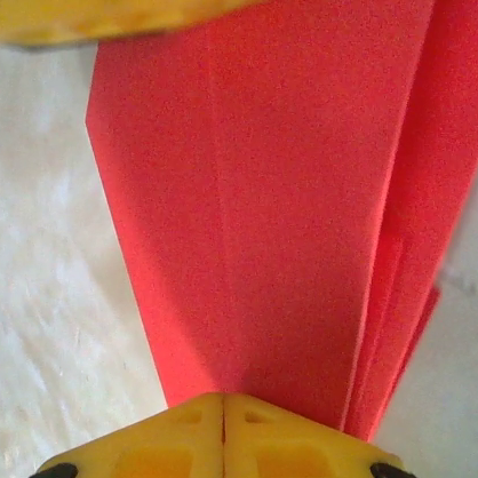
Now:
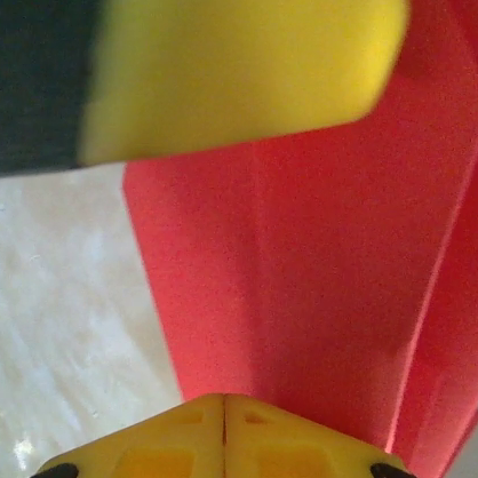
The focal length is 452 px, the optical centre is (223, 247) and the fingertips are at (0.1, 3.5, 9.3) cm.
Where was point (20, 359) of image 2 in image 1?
out of view
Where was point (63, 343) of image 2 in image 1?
[31, 301]
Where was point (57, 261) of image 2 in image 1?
[27, 214]
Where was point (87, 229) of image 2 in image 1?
[55, 174]
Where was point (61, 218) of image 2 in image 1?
[31, 169]
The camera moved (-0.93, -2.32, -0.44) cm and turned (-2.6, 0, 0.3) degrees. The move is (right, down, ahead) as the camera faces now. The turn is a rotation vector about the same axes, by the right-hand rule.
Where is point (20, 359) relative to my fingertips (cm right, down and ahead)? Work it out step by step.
In image 1: out of view, so can't triangulate
Depth by eye ~ 19.5 cm
Right of the camera ~ -8.9 cm
Down from the camera ~ 4.9 cm
From the fingertips = (right, down, depth) - fingertips = (-8.9, 4.9, 19.5) - (0.1, 3.5, 9.3) = (-9.0, 1.4, 10.2) cm
Between the fingers? no
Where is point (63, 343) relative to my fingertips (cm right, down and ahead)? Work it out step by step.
In image 1: (31, 301)
Lens distortion: small
Corrected for the turn = (31, 301) rotated by (2.6, 0, -0.3) degrees = (32, 281)
Shift in y = 281 - 343 = -62 px
Pixels from centre = 281 - 247 = 34 px
Depth = (focal length * move down - pixels from centre * move ahead) / shift = (452 * (-2.32) - 34 * (-0.44)) / (-62) = (-1048.64 - (-14.96)) / (-62) = -1033.68 / (-62) = 16.7 cm
Right of the camera = (x - centre x) * depth / focal length = (63 - 223) * 16.7 / 452 = -5.9 cm
Down from the camera = (y - centre y) * depth / focal length = (343 - 247) * 16.7 / 452 = 3.5 cm
From the fingertips = (right, down, depth) - fingertips = (-5.9, 3.5, 16.7) - (0.1, 3.5, 9.3) = (-6.0, 0.0, 7.4) cm
Between the fingers? no
